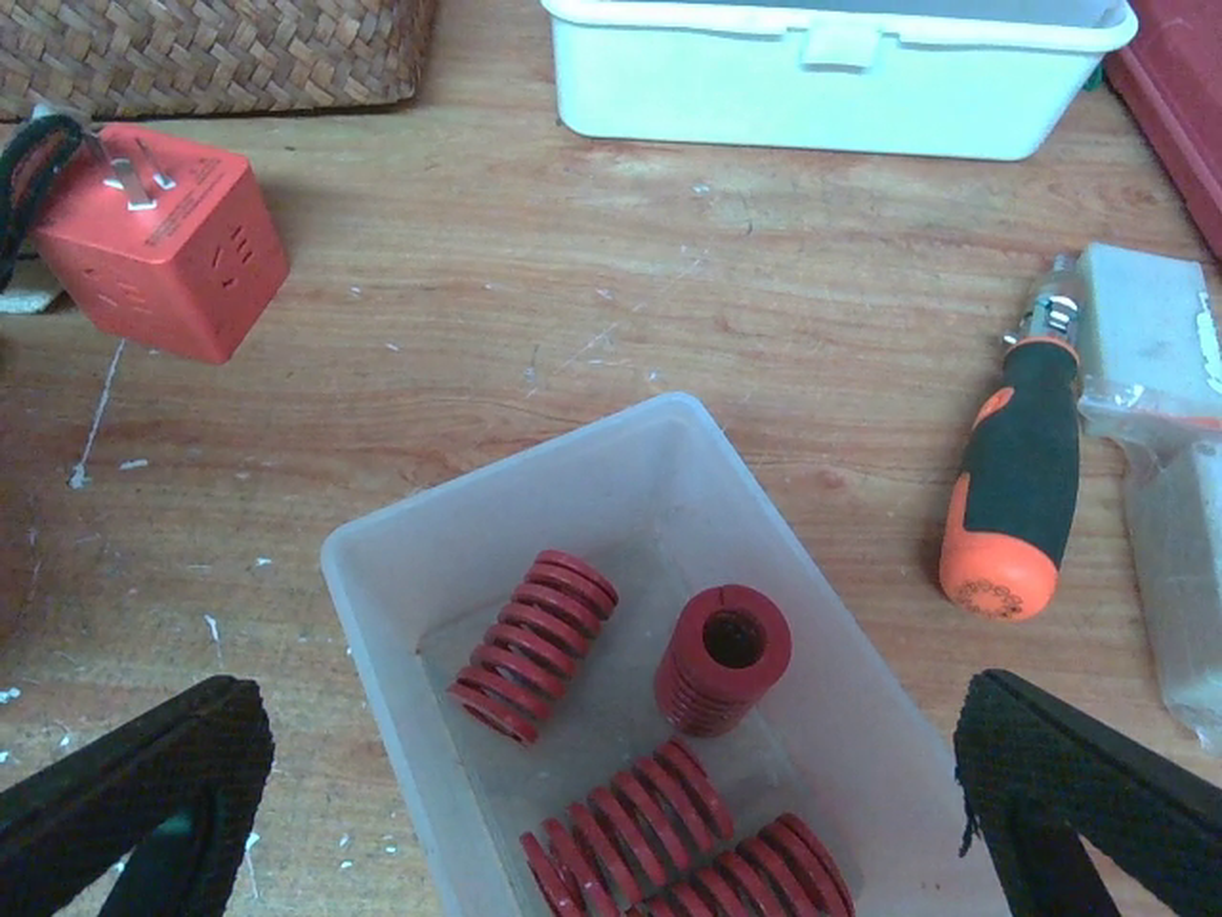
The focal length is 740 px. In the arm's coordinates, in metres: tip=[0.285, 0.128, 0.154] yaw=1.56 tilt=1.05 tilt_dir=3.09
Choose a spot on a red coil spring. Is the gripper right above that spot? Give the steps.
Red coil spring: pixel (524, 663)
Going straight down, the gripper lands at: (595, 822)
Gap right in the picture ~ -0.020 m
Gap up in the picture ~ 0.041 m
Picture right, in the arm's axes = (cos(yaw), sin(yaw)) = (cos(1.56), sin(1.56)) = (0.011, 1.000)
Picture up, in the arm's axes = (-sin(yaw), cos(yaw)) = (-1.000, 0.011)
Move = gap right * picture right + gap up * picture up = -0.020 * (0.011, 1.000) + 0.041 * (-1.000, 0.011) = (-0.041, -0.020) m
Target = tip + move = (0.285, 0.128) + (-0.041, -0.020) = (0.244, 0.108) m
Length of the move = sqrt((-0.041)**2 + (-0.020)**2) = 0.046 m
Lined up (within 0.02 m)? 0.046 >= 0.02, so no
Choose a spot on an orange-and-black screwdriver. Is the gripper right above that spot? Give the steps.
Orange-and-black screwdriver: pixel (1016, 488)
Going straight down, the gripper lands at: (595, 822)
Gap right in the picture ~ 0.136 m
Gap up in the picture ~ 0.098 m
Picture right, in the arm's axes = (cos(yaw), sin(yaw)) = (cos(1.56), sin(1.56)) = (0.011, 1.000)
Picture up, in the arm's axes = (-sin(yaw), cos(yaw)) = (-1.000, 0.011)
Move = gap right * picture right + gap up * picture up = 0.136 * (0.011, 1.000) + 0.098 * (-1.000, 0.011) = (-0.097, 0.137) m
Target = tip + move = (0.285, 0.128) + (-0.097, 0.137) = (0.188, 0.265) m
Length of the move = sqrt((-0.097)**2 + 0.137**2) = 0.168 m
Lined up (within 0.02 m)? 0.168 >= 0.02, so no
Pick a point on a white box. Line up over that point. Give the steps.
White box: pixel (923, 77)
Going straight down, the gripper lands at: (595, 822)
Gap right in the picture ~ 0.148 m
Gap up in the picture ~ 0.308 m
Picture right, in the arm's axes = (cos(yaw), sin(yaw)) = (cos(1.56), sin(1.56)) = (0.011, 1.000)
Picture up, in the arm's axes = (-sin(yaw), cos(yaw)) = (-1.000, 0.011)
Move = gap right * picture right + gap up * picture up = 0.148 * (0.011, 1.000) + 0.308 * (-1.000, 0.011) = (-0.306, 0.151) m
Target = tip + move = (0.285, 0.128) + (-0.306, 0.151) = (-0.021, 0.279) m
Length of the move = sqrt((-0.306)**2 + 0.151**2) = 0.341 m
Lined up to begin with (within 0.02 m)? 0.341 >= 0.02, so no
